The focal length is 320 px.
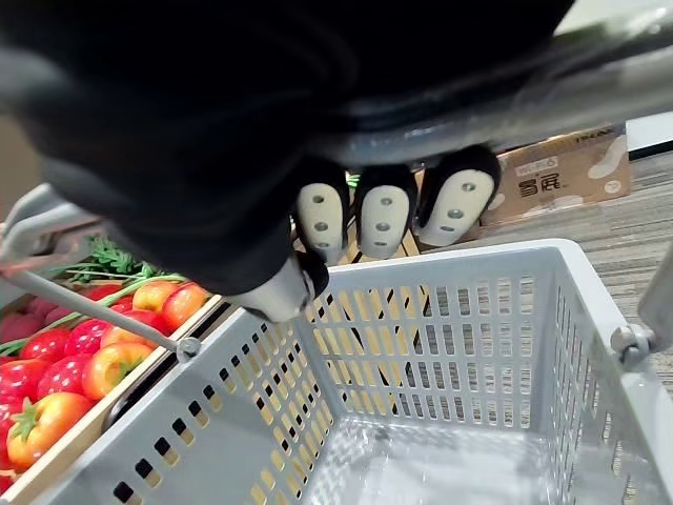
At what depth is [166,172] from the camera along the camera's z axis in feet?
0.166

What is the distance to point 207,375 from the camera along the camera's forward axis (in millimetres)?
236

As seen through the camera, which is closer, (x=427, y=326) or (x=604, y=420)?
(x=604, y=420)

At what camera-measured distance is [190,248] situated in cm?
6.5

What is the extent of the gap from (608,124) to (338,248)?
0.226ft

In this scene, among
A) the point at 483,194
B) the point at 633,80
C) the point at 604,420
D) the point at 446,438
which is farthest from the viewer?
the point at 446,438

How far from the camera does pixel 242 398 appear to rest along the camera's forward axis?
259 millimetres

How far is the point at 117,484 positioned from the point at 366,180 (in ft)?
0.705

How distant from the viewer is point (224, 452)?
0.237 m

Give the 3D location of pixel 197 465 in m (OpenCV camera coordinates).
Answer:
(-0.090, 0.137, 0.217)

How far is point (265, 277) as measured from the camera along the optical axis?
0.268ft

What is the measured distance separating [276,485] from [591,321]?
0.888 ft

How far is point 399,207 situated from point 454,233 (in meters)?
0.023

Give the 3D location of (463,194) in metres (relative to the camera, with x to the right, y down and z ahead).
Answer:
(0.033, -0.018, 0.079)

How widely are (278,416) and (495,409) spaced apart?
0.672 feet

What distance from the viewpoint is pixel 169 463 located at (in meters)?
0.204

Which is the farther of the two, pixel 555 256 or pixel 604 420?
pixel 555 256

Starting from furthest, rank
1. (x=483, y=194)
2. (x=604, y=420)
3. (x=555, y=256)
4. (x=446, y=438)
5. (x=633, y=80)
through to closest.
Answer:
(x=446, y=438), (x=555, y=256), (x=604, y=420), (x=483, y=194), (x=633, y=80)

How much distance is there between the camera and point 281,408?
0.983ft

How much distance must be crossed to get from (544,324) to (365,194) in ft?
0.767

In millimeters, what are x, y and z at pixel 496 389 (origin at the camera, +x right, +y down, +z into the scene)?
(154, 114, 290)

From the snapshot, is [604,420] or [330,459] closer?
[604,420]

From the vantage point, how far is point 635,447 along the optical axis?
0.099 m
